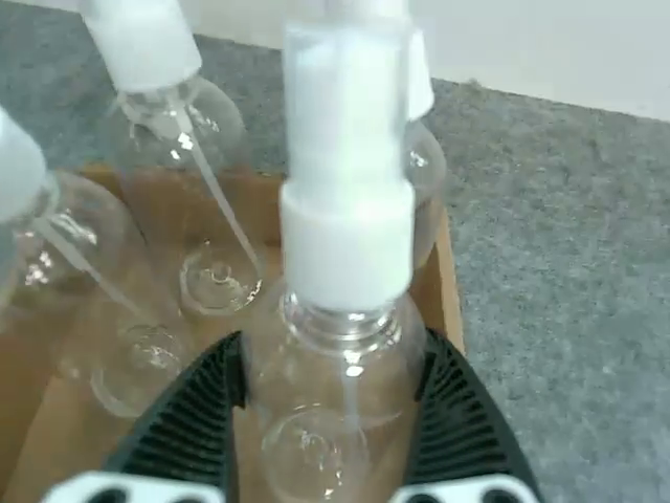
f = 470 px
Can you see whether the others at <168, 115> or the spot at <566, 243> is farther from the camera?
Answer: That's the spot at <566, 243>.
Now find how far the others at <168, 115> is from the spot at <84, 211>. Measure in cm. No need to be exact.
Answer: It comes to 3 cm.
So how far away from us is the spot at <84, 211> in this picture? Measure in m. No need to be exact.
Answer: Estimated at 0.11 m.
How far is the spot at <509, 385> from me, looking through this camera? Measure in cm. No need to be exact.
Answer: Maybe 19 cm.
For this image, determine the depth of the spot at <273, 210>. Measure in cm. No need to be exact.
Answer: Roughly 20 cm.
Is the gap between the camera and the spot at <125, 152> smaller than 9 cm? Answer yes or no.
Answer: No
